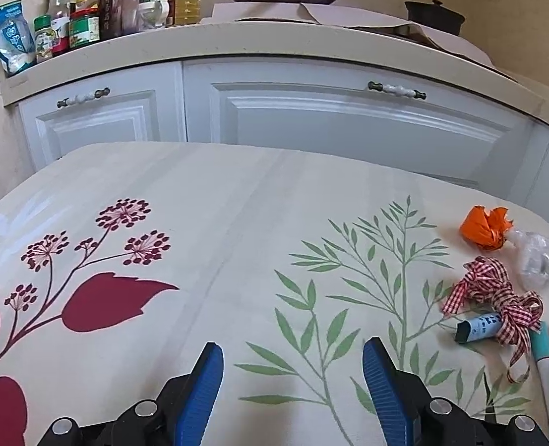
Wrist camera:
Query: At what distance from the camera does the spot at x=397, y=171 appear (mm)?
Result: about 357 millimeters
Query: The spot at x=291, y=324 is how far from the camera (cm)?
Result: about 16.5 centimeters
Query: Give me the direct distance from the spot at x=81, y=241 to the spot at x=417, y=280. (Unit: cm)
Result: about 27.5 centimeters
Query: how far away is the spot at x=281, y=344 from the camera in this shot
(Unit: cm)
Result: about 15.4 centimeters
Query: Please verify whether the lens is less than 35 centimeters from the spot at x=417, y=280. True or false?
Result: true
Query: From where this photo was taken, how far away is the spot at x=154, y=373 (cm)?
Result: about 13.5 centimeters
